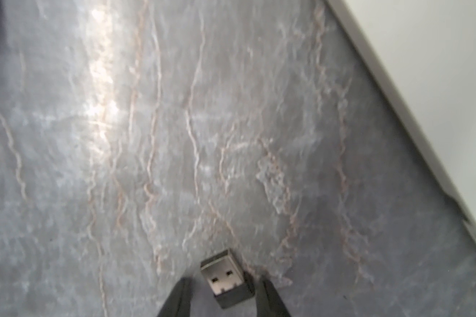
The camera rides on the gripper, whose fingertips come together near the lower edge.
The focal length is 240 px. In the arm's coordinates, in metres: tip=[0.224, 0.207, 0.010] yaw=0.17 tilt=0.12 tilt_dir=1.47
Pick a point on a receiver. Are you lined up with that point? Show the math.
Receiver: at (227, 284)
Going straight down, the gripper lands at: (222, 297)
Error right in the picture: about 0.001 m
Error up in the picture: about 0.008 m
Picture right, in the arm's axes = (cos(yaw), sin(yaw)) = (cos(0.17), sin(0.17)) = (0.986, 0.169)
Picture up, in the arm's axes = (-sin(yaw), cos(yaw)) = (-0.169, 0.986)
Move = error right * picture right + error up * picture up = 0.001 * (0.986, 0.169) + 0.008 * (-0.169, 0.986) = (0.000, 0.008) m
New position = tip + move = (0.224, 0.207) + (0.000, 0.008) = (0.224, 0.215) m
Length of the move = sqrt(0.000^2 + 0.008^2) = 0.008 m
Lined up (within 0.02 m)? 0.008 < 0.02, so yes
